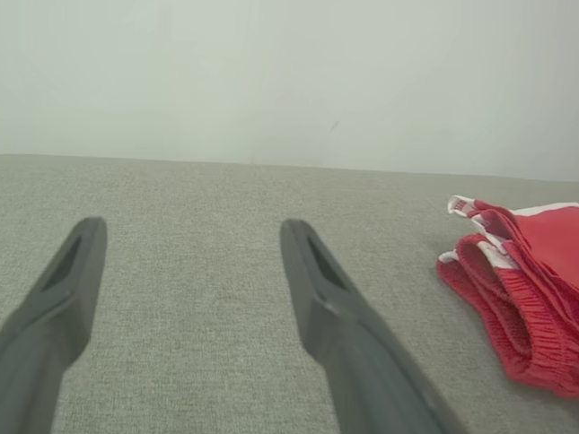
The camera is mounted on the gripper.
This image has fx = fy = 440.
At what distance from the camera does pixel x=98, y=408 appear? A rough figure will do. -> Roughly 21cm from the viewpoint.
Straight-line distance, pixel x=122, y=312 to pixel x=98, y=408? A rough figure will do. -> roughly 7cm
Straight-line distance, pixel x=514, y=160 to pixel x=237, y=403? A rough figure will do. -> ~74cm
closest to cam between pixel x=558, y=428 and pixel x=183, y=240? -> Pixel x=558, y=428 sits closer.
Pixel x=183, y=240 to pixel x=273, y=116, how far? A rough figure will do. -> Approximately 39cm.
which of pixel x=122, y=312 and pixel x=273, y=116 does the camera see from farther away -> Pixel x=273, y=116 is more distant.
